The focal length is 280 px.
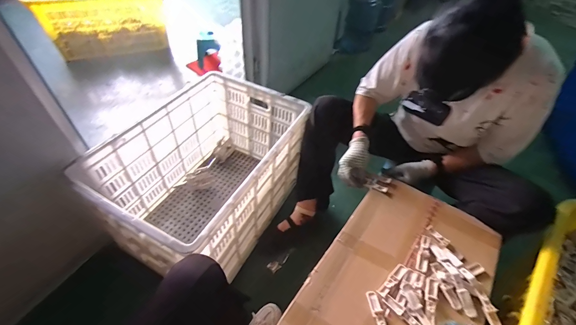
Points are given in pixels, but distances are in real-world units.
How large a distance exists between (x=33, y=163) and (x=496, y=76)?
1.527 metres

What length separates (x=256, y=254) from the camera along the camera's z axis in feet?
3.351

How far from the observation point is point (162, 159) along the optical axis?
42.82 inches

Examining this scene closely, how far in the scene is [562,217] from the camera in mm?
739

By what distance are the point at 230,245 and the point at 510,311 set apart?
2.447 ft

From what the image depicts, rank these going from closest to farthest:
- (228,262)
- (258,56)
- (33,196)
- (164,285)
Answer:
(164,285) → (33,196) → (228,262) → (258,56)

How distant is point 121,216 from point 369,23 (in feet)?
6.949

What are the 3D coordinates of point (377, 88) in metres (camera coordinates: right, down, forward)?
(0.300, -0.248, 0.926)

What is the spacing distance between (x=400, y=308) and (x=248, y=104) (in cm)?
91.5

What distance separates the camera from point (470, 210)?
2.605ft

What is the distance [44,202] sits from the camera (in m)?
0.708

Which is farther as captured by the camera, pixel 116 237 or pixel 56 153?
pixel 56 153

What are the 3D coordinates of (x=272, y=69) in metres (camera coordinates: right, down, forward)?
(-0.083, -0.505, 1.500)

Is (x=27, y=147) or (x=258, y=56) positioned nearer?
(x=27, y=147)

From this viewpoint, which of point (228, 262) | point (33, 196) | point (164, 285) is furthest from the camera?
point (228, 262)

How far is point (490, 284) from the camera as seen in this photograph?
652mm

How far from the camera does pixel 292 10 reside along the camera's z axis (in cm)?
137.1

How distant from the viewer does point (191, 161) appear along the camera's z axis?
4.132 ft

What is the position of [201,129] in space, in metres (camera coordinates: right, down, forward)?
(-0.385, -0.147, 1.228)

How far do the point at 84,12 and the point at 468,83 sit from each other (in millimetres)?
2648

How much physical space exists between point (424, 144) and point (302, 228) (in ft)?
1.731

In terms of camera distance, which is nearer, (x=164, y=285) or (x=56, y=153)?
(x=164, y=285)

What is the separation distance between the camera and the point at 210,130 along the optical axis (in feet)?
4.234
